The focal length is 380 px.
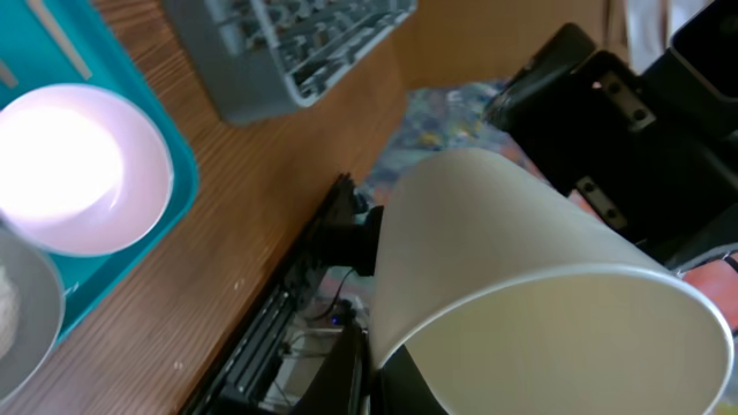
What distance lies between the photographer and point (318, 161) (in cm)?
60.4

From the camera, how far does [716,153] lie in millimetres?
179

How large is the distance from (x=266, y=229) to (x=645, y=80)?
422mm

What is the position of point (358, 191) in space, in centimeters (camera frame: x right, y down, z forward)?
(-2.2, -3.0, 67.1)

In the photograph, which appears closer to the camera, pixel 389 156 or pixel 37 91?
pixel 37 91

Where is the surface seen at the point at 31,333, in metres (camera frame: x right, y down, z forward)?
(-0.222, 0.082, 0.244)

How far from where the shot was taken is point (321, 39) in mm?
560

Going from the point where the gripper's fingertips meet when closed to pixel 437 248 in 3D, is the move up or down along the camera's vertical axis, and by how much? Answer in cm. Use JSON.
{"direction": "up", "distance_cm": 2.6}

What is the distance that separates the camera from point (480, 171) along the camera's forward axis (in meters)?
0.103

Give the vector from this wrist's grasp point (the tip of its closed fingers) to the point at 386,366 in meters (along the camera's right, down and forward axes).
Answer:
(0.004, -0.004, -0.025)

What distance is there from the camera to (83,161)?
293 millimetres

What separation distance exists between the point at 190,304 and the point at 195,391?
0.092 meters

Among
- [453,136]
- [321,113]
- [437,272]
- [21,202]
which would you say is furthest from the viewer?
[453,136]

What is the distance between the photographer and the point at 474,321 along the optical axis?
12.7cm

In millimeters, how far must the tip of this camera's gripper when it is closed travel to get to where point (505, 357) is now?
51

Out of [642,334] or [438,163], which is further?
[438,163]

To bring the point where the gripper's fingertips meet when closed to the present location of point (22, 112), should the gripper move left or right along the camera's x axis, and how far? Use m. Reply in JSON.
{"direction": "left", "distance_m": 0.223}

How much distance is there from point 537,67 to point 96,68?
338 millimetres

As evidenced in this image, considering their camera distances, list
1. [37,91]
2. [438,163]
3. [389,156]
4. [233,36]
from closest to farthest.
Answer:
[438,163] < [37,91] < [233,36] < [389,156]

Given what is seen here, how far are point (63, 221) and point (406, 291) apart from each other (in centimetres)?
31.5

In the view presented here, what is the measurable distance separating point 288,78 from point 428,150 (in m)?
0.729

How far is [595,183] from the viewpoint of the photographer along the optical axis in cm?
21.4

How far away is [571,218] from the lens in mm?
76

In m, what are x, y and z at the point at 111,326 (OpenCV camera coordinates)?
(-0.225, 0.102, 0.321)

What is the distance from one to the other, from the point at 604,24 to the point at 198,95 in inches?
29.52

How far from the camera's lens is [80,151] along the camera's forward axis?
290mm

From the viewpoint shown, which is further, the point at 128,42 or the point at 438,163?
the point at 128,42
